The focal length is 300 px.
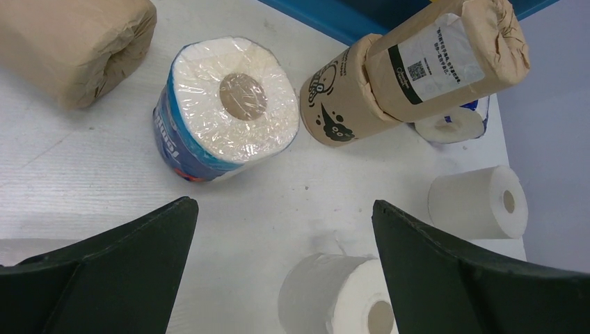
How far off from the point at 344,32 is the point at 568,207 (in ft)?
2.01

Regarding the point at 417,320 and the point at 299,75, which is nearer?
the point at 417,320

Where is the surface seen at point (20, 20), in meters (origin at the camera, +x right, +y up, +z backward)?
(-0.174, 0.096, -0.191)

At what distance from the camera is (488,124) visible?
678 millimetres

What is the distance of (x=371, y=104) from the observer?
0.32 metres

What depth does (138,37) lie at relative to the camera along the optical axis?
0.834 feet

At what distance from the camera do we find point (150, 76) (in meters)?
0.31

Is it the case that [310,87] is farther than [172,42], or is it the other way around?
[310,87]

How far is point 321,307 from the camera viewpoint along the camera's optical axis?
0.894 ft

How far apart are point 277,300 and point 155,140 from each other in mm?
218

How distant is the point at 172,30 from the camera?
1.094ft

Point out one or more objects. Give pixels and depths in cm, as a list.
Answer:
- white rolls (341, 300): 26.4 cm

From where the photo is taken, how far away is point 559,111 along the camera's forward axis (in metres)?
0.66

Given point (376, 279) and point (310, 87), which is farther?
point (310, 87)

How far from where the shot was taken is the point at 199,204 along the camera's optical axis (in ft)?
1.03

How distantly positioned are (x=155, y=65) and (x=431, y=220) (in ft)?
1.54

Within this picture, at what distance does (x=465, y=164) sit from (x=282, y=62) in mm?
428

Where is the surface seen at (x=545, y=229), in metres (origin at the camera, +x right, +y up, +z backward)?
(0.563, -0.132, -0.665)
